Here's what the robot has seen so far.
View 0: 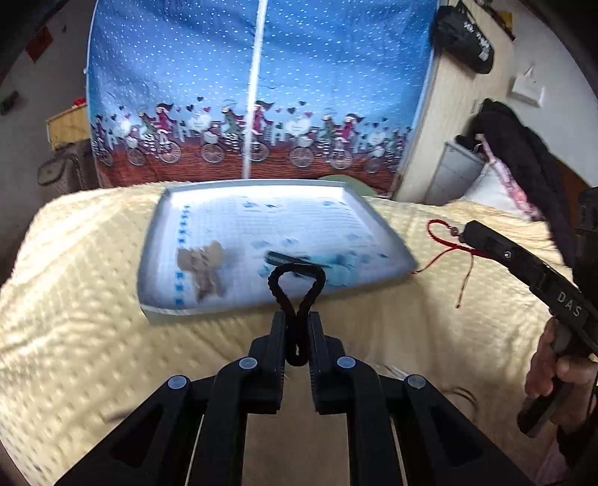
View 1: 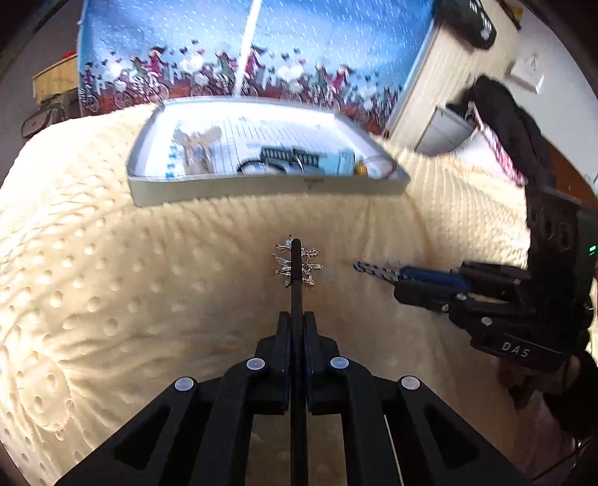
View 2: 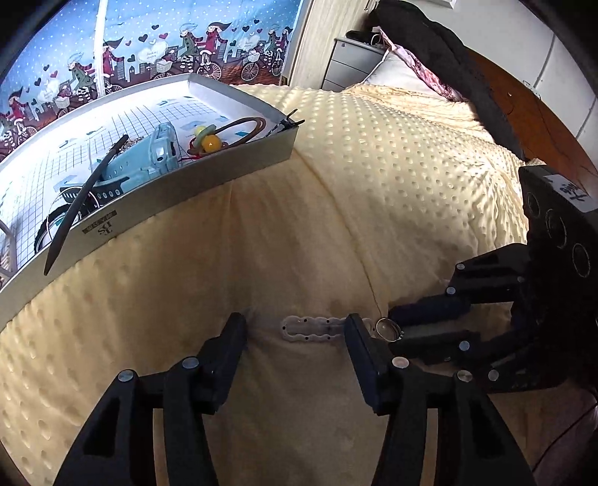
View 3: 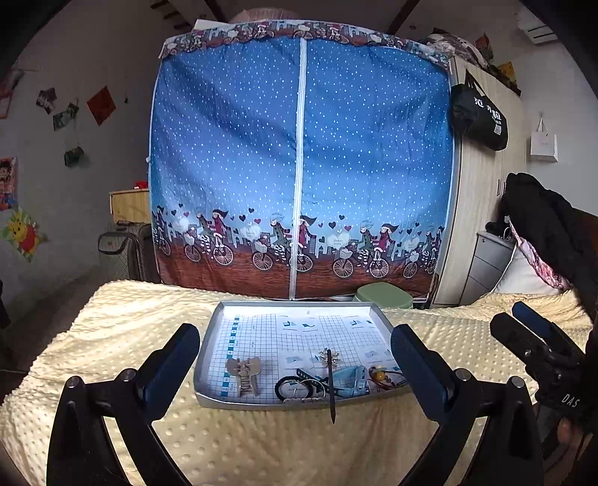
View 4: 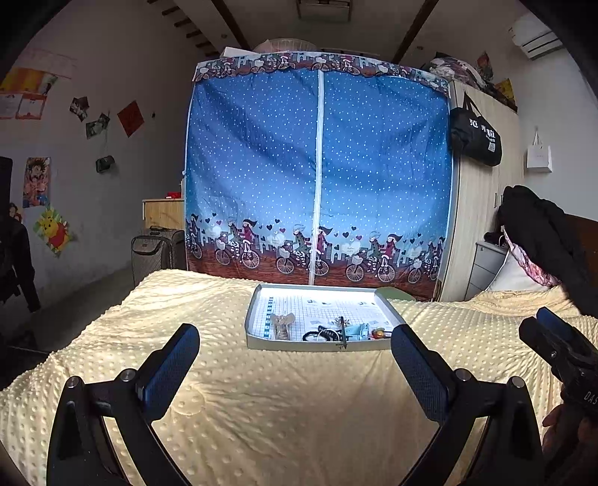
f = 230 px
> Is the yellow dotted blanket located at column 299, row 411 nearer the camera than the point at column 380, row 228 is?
yep
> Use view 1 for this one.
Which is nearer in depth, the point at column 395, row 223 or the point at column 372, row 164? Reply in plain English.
I'd say the point at column 395, row 223.
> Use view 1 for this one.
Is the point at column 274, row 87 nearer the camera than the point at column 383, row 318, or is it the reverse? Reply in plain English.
Closer: the point at column 383, row 318
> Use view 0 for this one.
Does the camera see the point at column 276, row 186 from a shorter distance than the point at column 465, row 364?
nope
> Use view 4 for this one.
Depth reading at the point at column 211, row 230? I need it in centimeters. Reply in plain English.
Roughly 122.7 cm.
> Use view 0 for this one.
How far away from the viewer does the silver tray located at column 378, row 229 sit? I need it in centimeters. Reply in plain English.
Approximately 37.2 cm.
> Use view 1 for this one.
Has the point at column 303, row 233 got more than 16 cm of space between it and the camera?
yep
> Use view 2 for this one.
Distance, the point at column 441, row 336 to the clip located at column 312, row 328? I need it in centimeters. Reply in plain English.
Around 8.0 cm, point to point.
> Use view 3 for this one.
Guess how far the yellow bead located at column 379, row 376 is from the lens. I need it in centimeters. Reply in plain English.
32.3 cm.
